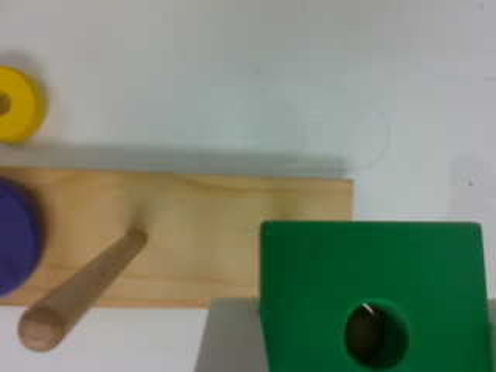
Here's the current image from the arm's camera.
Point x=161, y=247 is 20 millimeters above the tabletop.
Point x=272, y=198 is 21 millimeters above the tabletop.
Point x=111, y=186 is 21 millimeters above the tabletop.
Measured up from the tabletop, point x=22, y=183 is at 21 millimeters.
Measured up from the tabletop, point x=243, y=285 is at 20 millimeters.
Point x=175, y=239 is 20 millimeters above the tabletop.
